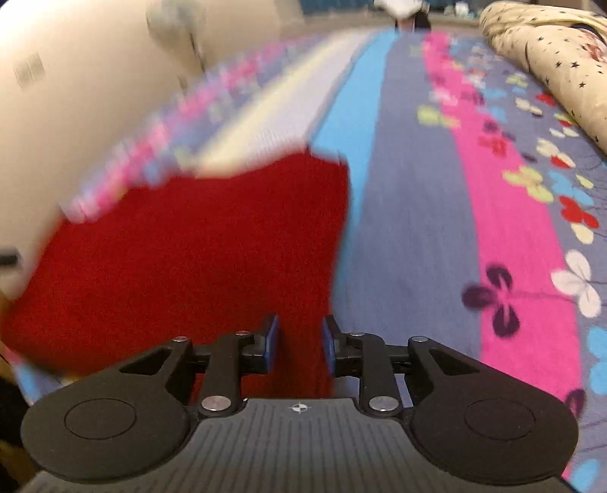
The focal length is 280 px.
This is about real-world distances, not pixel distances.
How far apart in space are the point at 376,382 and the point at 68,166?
1.738m

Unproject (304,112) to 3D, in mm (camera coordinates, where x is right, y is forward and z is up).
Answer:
(7, 506, 275)

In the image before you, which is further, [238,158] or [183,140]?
[183,140]

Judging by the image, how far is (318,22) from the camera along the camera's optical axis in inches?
58.98

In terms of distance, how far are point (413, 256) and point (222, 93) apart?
83.4 centimetres

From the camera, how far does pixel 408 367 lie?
84 millimetres

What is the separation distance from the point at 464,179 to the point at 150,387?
353 mm

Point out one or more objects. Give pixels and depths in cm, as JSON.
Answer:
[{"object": "flowered striped cover", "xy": [417, 228], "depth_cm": 26.2}]

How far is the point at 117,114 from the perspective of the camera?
134.6 centimetres

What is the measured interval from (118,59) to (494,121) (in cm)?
200.7

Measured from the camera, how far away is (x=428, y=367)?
70 mm

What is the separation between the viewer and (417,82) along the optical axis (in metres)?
0.529

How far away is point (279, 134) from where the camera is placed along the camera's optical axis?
46.5 centimetres

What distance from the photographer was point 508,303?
191 mm

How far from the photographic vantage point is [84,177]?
4.004ft

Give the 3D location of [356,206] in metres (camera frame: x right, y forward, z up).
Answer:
(0.059, 0.297, 0.051)

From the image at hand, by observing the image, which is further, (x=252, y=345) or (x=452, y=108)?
(x=452, y=108)

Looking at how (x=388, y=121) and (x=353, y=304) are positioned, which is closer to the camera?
(x=353, y=304)
